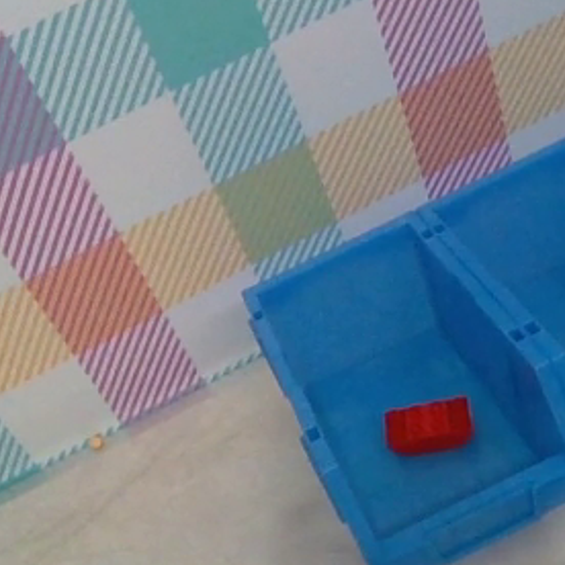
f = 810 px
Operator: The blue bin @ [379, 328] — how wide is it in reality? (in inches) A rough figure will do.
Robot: 6 inches
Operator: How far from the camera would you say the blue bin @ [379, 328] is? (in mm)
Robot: 672 millimeters
